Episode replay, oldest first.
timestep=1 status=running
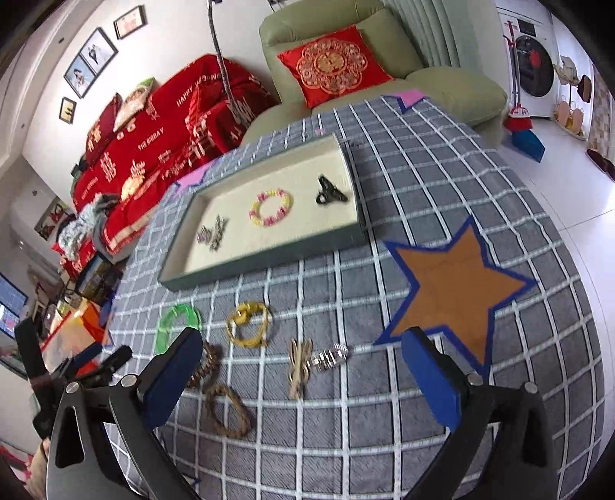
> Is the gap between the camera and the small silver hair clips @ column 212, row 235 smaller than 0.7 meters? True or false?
True
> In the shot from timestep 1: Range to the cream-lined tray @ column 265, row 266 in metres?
~0.264 meters
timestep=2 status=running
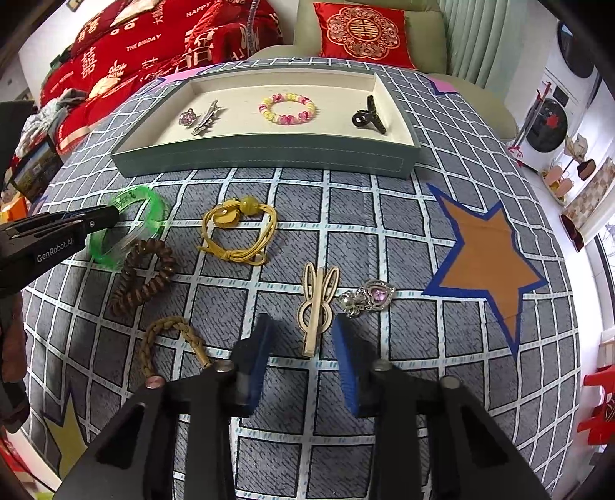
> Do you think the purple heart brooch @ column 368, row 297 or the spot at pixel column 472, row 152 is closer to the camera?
The purple heart brooch @ column 368, row 297
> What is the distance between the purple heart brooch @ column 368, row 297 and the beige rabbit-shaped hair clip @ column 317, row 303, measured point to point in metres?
~0.030 meters
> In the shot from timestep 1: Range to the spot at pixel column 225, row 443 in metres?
~0.170 meters
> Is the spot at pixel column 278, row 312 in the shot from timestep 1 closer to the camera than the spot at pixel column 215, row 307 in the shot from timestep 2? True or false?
False
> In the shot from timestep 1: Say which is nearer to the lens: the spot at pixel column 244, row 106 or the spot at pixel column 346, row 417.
The spot at pixel column 346, row 417
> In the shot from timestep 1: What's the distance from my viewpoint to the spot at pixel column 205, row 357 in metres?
~0.236 meters
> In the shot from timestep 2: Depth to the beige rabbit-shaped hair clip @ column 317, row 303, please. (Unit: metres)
~0.132 meters
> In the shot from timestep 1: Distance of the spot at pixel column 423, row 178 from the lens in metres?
~0.252 meters
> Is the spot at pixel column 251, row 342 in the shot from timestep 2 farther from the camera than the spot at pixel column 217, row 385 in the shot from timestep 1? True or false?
False
